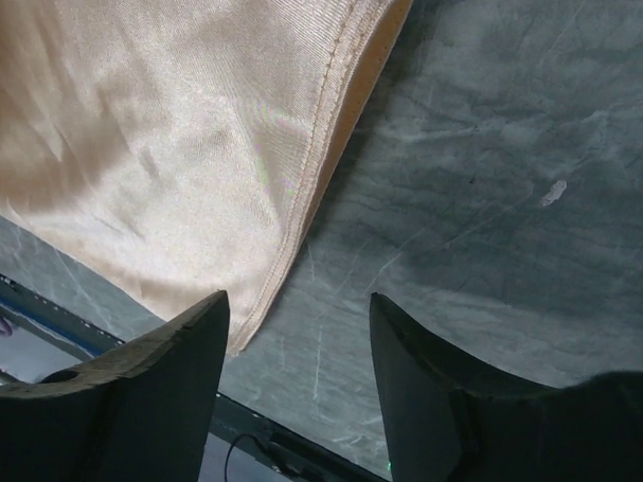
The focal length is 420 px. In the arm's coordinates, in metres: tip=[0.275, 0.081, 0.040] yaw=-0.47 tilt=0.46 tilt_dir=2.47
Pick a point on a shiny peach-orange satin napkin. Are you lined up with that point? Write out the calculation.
Shiny peach-orange satin napkin: at (163, 138)
Spot straight below the gripper: (330, 252)
Error right in the image ~ -0.071 m
Error up in the image ~ 0.036 m
Image right, in the arm's axes = (cos(yaw), sin(yaw)) = (cos(-0.47), sin(-0.47)) = (0.892, -0.453)
Image up, in the arm's axes = (-sin(yaw), cos(yaw)) = (0.453, 0.892)
Move = error right * image right + error up * image up = -0.071 * (0.892, -0.453) + 0.036 * (0.453, 0.892) = (-0.047, 0.064) m
New position = tip + move = (0.275, 0.081) + (-0.047, 0.064) = (0.228, 0.145) m
Length of the move = sqrt((-0.047)**2 + 0.064**2) = 0.079 m
Lined up (within 0.02 m)? 0.079 >= 0.02, so no
